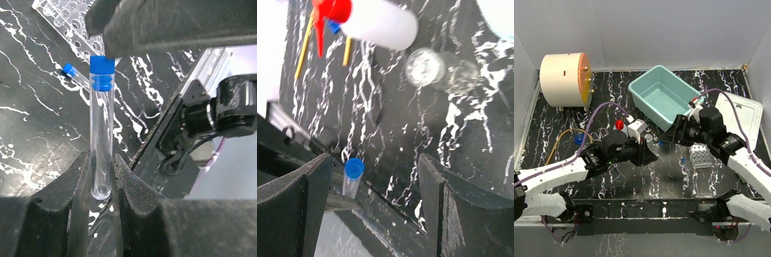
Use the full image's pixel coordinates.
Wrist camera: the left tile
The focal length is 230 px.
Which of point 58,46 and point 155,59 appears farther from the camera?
point 155,59

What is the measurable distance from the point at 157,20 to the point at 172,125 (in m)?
0.345

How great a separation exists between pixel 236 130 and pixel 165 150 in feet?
0.366

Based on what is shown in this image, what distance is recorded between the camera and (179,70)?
48.4cm

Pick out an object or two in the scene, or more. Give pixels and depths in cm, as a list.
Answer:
- blue-capped tube (102, 128): 12.1 cm

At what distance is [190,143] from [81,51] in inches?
10.14

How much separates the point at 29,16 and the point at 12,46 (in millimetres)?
52

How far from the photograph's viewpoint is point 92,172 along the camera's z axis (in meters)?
0.130

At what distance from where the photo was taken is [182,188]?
42.3 centimetres

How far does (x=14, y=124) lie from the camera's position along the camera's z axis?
10.07 inches

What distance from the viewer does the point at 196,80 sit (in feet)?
1.655

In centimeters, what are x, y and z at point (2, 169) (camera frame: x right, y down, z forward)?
(-13.7, 4.5, 23.9)

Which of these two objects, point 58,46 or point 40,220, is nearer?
point 40,220

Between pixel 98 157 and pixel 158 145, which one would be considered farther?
pixel 158 145

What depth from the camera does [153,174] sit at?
38.4cm

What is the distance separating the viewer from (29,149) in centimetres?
26.2

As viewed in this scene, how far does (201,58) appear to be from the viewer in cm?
54.6

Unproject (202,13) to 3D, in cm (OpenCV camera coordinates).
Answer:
(2.8, -4.5, 9.3)
